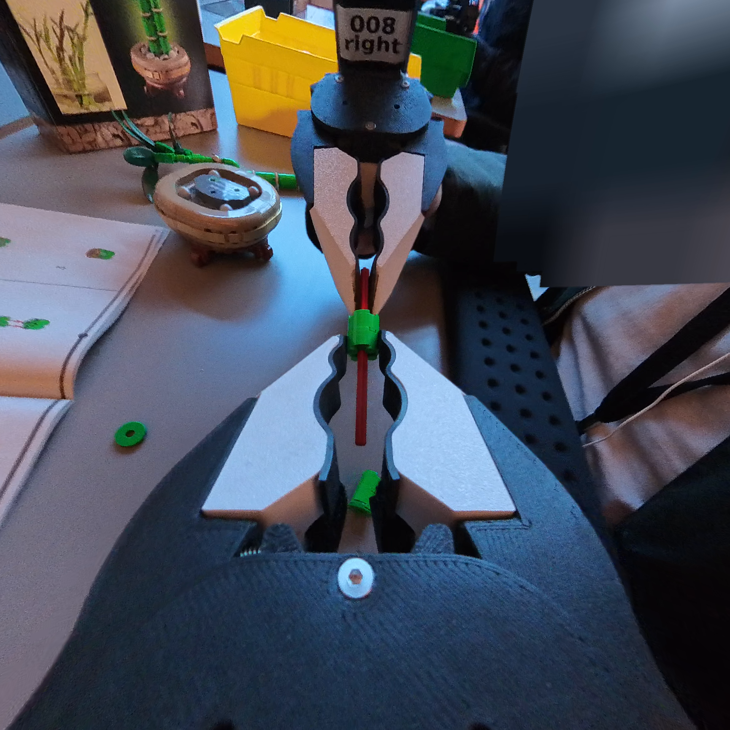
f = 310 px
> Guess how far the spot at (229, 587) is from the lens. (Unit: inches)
The estimated depth of the spot at (229, 587) from the camera is 1.9 inches.
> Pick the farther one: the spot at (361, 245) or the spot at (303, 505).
Ranking the spot at (361, 245) and the spot at (303, 505) by depth, the farther comes out as the spot at (361, 245).
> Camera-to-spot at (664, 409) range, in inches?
The spot at (664, 409) lies at roughly 7.8 inches from the camera.
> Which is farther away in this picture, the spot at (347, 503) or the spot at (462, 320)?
Depth comparison of the spot at (347, 503) and the spot at (462, 320): the farther is the spot at (462, 320).
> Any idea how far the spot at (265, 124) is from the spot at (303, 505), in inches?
Measured point to point, the spot at (265, 124) and the spot at (303, 505) are 22.8 inches apart.
